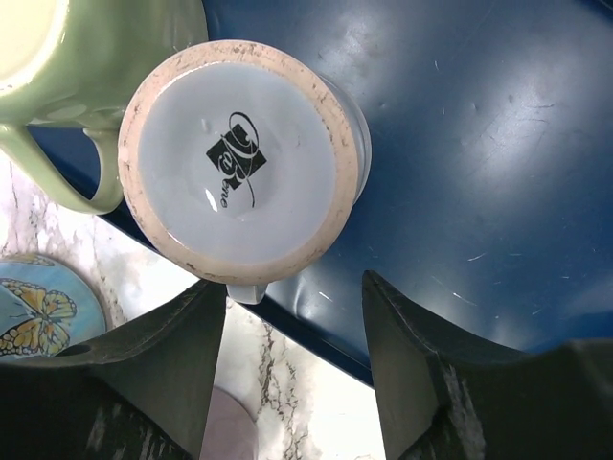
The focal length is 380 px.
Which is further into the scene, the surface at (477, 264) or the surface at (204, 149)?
The surface at (477, 264).

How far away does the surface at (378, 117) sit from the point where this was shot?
184 millimeters.

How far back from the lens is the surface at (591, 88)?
172 millimeters.

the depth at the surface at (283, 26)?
178 millimeters.

